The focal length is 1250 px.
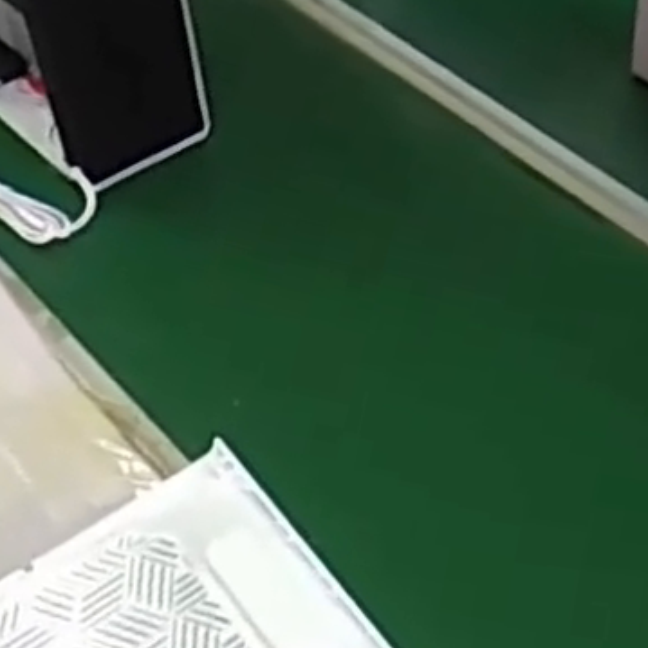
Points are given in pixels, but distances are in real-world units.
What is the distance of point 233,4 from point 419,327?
1.125 feet

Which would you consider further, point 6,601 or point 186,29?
point 186,29

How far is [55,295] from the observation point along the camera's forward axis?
3.452 feet

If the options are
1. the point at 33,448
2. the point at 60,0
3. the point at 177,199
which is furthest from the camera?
the point at 177,199

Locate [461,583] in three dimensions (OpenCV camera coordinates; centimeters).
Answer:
(11.3, 21.3, 101.3)

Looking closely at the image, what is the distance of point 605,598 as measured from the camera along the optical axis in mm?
952

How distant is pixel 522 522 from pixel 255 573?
444mm

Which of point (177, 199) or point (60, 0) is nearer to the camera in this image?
point (60, 0)

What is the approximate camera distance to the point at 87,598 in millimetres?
620

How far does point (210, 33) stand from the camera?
3.762ft

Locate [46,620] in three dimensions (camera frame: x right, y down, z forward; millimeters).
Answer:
(-133, 143, 618)

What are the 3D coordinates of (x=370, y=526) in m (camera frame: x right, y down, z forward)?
(0.040, 0.170, 1.048)

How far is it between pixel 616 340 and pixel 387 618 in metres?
0.298

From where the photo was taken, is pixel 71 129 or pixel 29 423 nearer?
pixel 29 423

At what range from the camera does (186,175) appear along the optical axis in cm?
113.9

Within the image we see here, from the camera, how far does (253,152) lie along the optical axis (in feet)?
3.747

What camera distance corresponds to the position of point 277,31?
115.2cm

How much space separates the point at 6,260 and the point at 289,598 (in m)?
0.547

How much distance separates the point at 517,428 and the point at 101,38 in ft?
1.558

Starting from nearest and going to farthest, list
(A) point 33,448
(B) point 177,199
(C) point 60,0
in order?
(A) point 33,448
(C) point 60,0
(B) point 177,199

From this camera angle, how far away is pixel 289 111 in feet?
3.760

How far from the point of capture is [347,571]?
3.412 feet

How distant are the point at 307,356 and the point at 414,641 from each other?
0.845 feet
